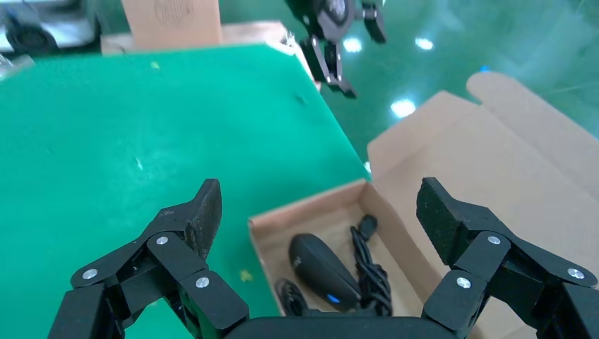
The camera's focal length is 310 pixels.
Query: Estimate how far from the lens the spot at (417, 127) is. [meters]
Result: Roughly 0.424 meters.
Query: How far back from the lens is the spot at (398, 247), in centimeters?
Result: That's 42.2 centimeters.
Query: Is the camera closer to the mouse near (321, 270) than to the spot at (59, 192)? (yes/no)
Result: Yes.
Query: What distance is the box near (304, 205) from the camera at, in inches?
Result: That's 16.8 inches.
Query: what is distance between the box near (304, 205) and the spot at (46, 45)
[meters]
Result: About 2.073 meters, straight-line.
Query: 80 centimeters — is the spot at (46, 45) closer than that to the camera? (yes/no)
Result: No.
